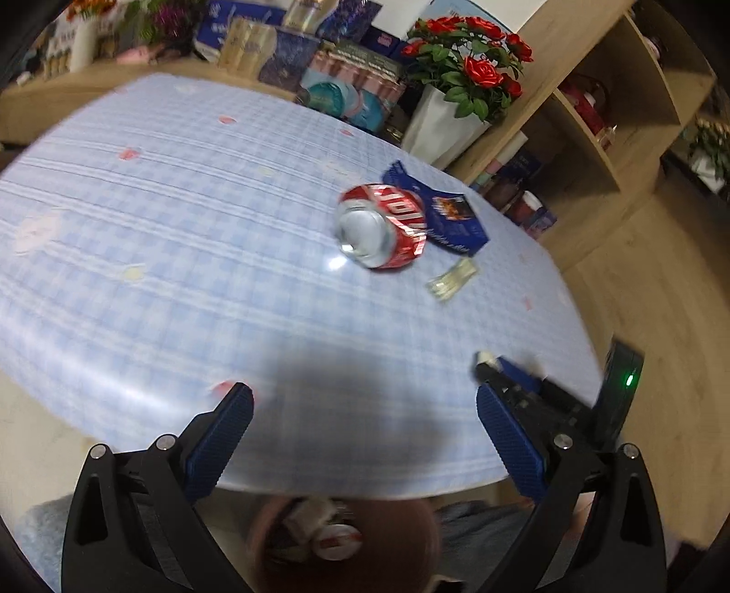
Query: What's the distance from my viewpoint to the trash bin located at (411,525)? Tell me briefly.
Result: Around 32.9 cm.
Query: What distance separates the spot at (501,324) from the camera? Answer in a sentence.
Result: The camera is 34.9 cm from the spot at (501,324).
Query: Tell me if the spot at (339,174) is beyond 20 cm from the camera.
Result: yes
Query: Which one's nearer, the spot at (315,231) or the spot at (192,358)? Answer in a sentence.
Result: The spot at (192,358) is nearer.
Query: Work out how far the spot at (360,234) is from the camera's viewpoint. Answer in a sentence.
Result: It's 24.8 cm away.
